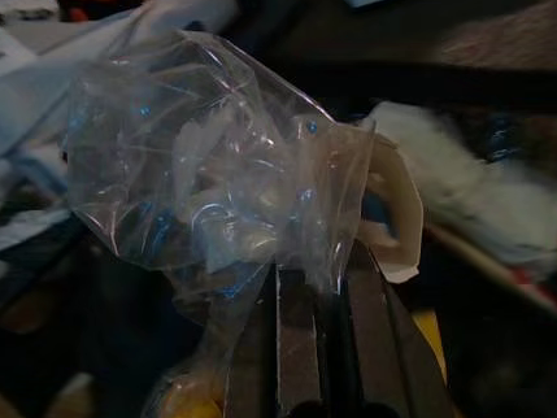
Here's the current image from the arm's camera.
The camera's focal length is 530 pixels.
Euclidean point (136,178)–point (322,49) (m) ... 0.131
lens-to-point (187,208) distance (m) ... 0.113
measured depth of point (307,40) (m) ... 0.233
